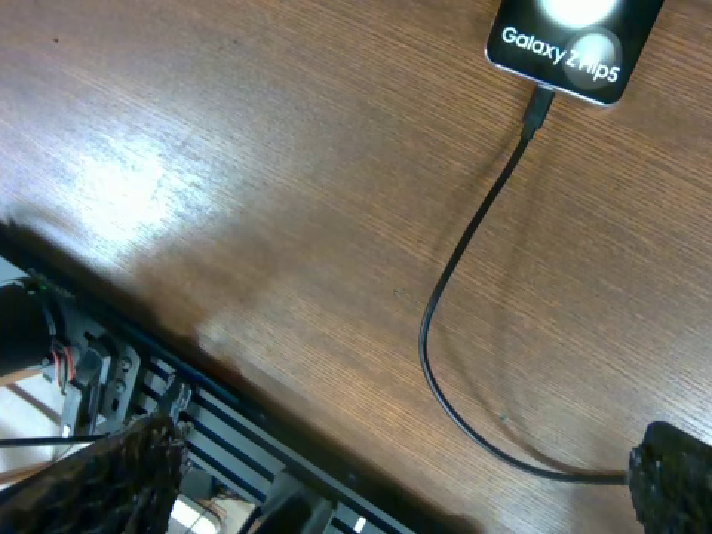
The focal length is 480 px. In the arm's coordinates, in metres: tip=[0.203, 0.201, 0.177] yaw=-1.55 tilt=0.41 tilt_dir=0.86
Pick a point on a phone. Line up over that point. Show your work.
Phone: pixel (562, 42)
Going straight down, the gripper lands at: (516, 277)
Error right in the image: about 0.020 m
Error up in the image: about 0.121 m
Image right, in the arm's axes = (cos(yaw), sin(yaw)) = (cos(-1.55), sin(-1.55)) = (0.021, -1.000)
Image up, in the arm's axes = (-sin(yaw), cos(yaw)) = (1.000, 0.021)
Move = error right * image right + error up * image up = 0.020 * (0.021, -1.000) + 0.121 * (1.000, 0.021) = (0.121, -0.017) m
New position = tip + move = (0.203, 0.201) + (0.121, -0.017) = (0.324, 0.184) m
Length of the move = sqrt(0.121^2 + (-0.017)^2) = 0.122 m
Lined up before moving (within 0.02 m)? 0.122 >= 0.02, so no
